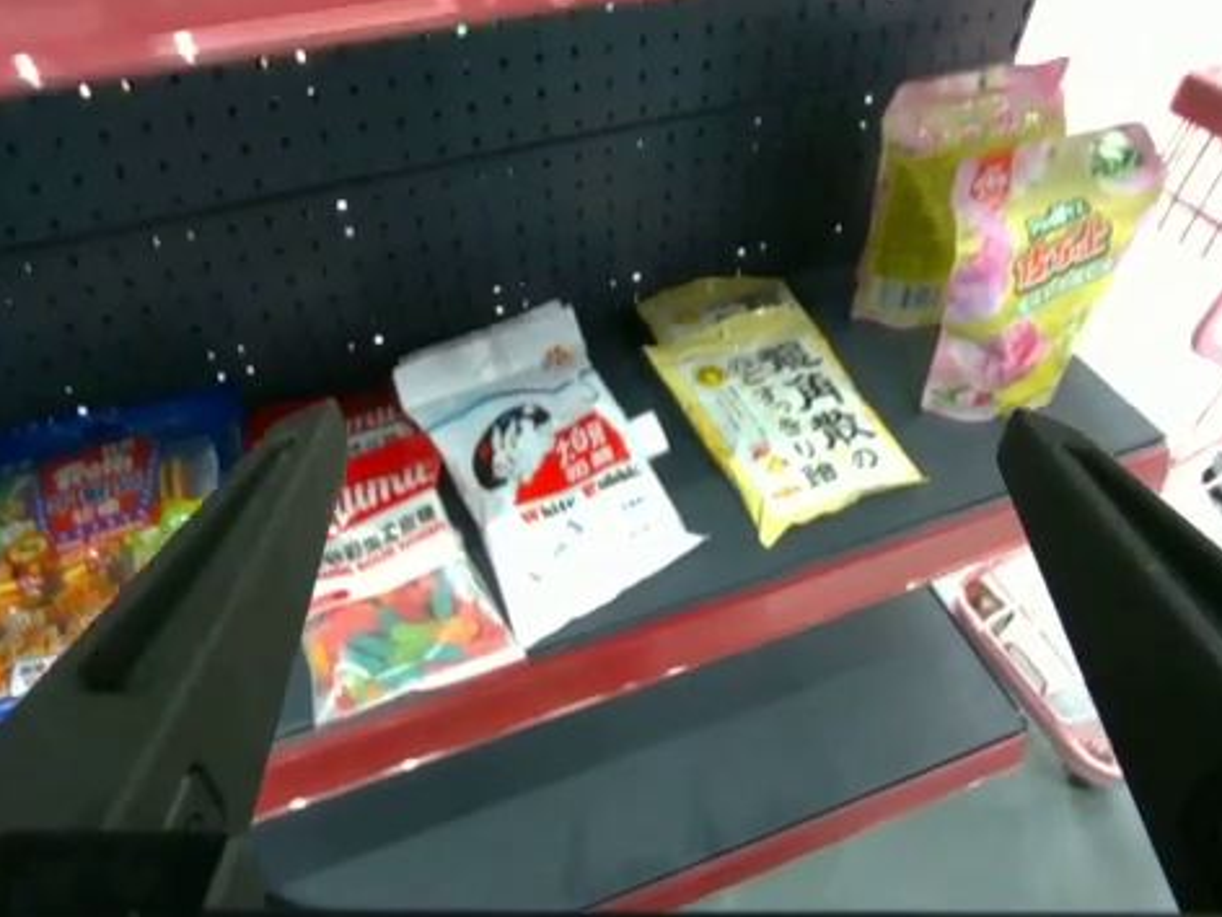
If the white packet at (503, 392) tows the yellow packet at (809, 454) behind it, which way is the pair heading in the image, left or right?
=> Left
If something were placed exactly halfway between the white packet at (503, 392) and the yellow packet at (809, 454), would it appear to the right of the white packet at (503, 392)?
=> Yes
